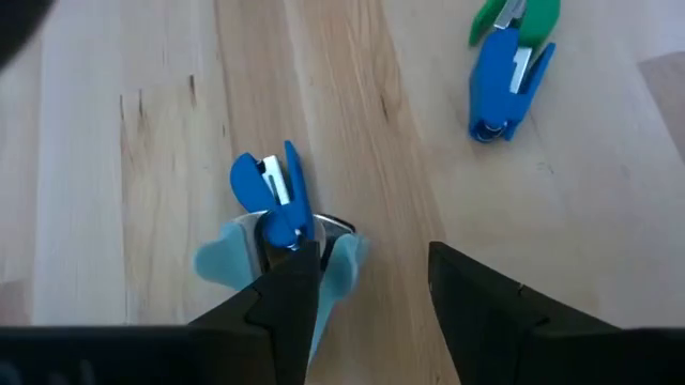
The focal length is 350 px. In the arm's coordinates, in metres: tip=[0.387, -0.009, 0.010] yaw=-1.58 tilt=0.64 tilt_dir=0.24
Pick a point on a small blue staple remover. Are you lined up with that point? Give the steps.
Small blue staple remover: pixel (271, 195)
Going straight down, the gripper lands at: (382, 261)
Gap right in the picture ≈ -0.037 m
Gap up in the picture ≈ 0.023 m
Picture right, in the arm's axes = (cos(yaw), sin(yaw)) = (cos(-1.58), sin(-1.58)) = (-0.009, -1.000)
Picture up, in the arm's axes = (-sin(yaw), cos(yaw)) = (1.000, -0.009)
Move = gap right × picture right + gap up × picture up = -0.037 × (-0.009, -1.000) + 0.023 × (1.000, -0.009) = (0.023, 0.037) m
Goal = tip + move = (0.387, -0.009) + (0.023, 0.037) = (0.410, 0.028) m
Distance to move = √(0.023² + 0.037²) = 0.044 m
Lined up (within 0.02 m)? 0.044 ≥ 0.02, so no
